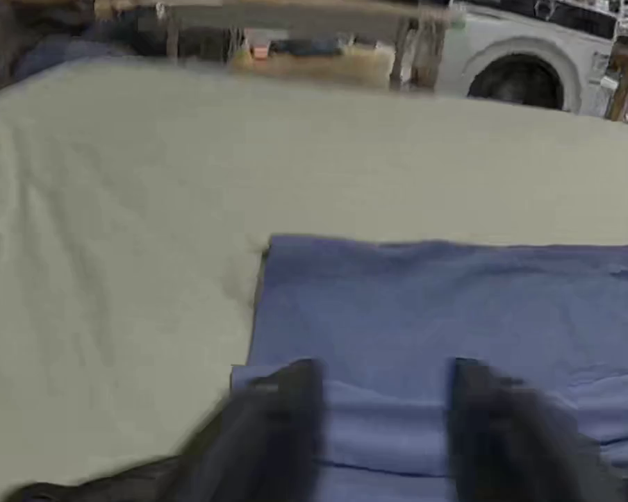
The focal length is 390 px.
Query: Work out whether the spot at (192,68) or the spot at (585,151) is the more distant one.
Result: the spot at (192,68)
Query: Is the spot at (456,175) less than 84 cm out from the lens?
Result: yep
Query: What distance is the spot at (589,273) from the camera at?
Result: 34.1 cm
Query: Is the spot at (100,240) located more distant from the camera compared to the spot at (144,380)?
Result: yep
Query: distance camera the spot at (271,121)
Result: 63.0 cm
